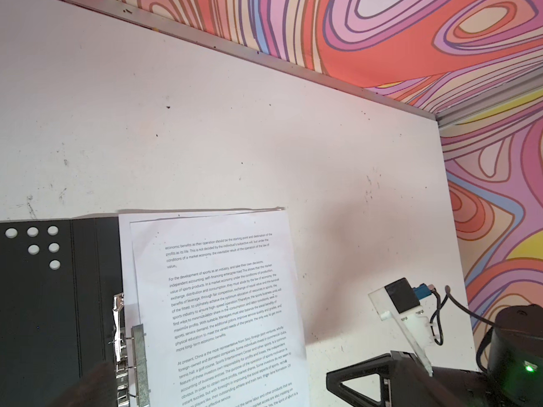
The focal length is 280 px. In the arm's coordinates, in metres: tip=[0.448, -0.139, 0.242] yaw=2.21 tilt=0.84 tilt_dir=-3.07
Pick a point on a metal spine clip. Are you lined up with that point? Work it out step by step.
Metal spine clip: pixel (120, 342)
Going straight down, the gripper lands at: (129, 318)
Error right in the picture ≈ -0.009 m
Error up in the picture ≈ -0.020 m
Picture right, in the arm's axes = (cos(yaw), sin(yaw)) = (cos(2.21), sin(2.21)) = (-0.597, 0.803)
Picture up, in the arm's axes = (-sin(yaw), cos(yaw)) = (-0.803, -0.597)
Move = error right × picture right + error up × picture up = -0.009 × (-0.597, 0.803) + (-0.020) × (-0.803, -0.597) = (0.021, 0.005) m
New position = tip + move = (0.448, -0.139) + (0.021, 0.005) = (0.469, -0.134) m
Length of the move = √(0.021² + 0.005²) = 0.022 m
Lined up (within 0.02 m)? 0.022 ≥ 0.02, so no
